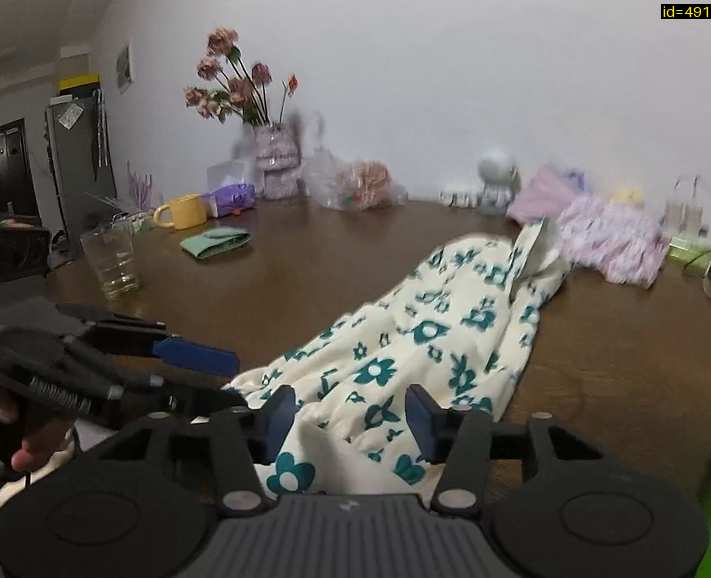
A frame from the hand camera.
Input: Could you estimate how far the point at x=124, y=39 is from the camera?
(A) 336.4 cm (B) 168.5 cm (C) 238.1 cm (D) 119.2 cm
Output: (B)
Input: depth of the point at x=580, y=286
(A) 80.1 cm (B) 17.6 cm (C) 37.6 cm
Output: (C)
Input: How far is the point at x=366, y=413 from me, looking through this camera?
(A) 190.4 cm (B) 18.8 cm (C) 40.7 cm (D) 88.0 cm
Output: (B)
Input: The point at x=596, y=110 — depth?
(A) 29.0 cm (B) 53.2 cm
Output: (B)
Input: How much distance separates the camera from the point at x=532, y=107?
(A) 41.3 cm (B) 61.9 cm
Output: (B)
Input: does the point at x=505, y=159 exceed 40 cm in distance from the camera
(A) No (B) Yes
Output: (B)
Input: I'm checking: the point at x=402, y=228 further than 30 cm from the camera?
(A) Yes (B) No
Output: (A)
